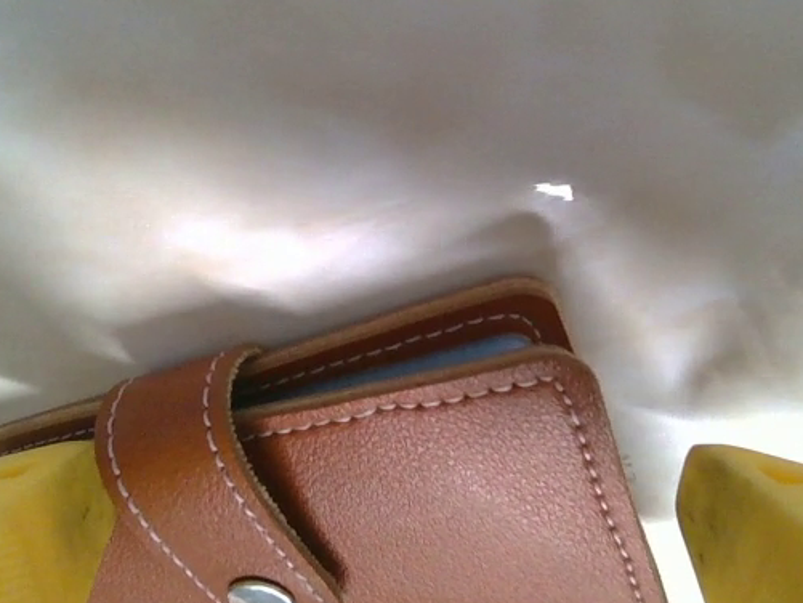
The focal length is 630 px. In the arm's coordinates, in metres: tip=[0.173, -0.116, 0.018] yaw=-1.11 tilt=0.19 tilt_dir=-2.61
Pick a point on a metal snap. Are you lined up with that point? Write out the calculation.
Metal snap: pixel (254, 597)
Spot straight below the gripper: (397, 471)
Error right in the image ≈ -0.022 m
Error up in the image ≈ -0.017 m
Image right, in the arm's axes = (cos(yaw), sin(yaw)) = (cos(-1.11), sin(-1.11)) = (0.445, -0.896)
Image up, in the arm's axes = (-sin(yaw), cos(yaw)) = (0.896, 0.445)
Move = error right * image right + error up * image up = -0.022 * (0.445, -0.896) + (-0.017) * (0.896, 0.445) = (-0.025, 0.012) m
Target = tip + move = (0.173, -0.116) + (-0.025, 0.012) = (0.148, -0.104) m
Distance to move = sqrt((-0.025)^2 + 0.012^2) = 0.028 m
Lined up (within 0.02 m)? 0.028 >= 0.02, so no
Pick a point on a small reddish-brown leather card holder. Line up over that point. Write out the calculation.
Small reddish-brown leather card holder: pixel (411, 464)
Spot straight below the gripper: (397, 471)
Error right in the image ≈ 0.002 m
Error up in the image ≈ 0.010 m
Image right, in the arm's axes = (cos(yaw), sin(yaw)) = (cos(-1.11), sin(-1.11)) = (0.445, -0.896)
Image up, in the arm's axes = (-sin(yaw), cos(yaw)) = (0.896, 0.445)
Move = error right * image right + error up * image up = 0.002 * (0.445, -0.896) + 0.010 * (0.896, 0.445) = (0.010, 0.003) m
Target = tip + move = (0.173, -0.116) + (0.010, 0.003) = (0.183, -0.113) m
Distance to move = sqrt(0.010^2 + 0.003^2) = 0.010 m
Lined up to begin with (within 0.02 m)? 0.010 < 0.02, so yes
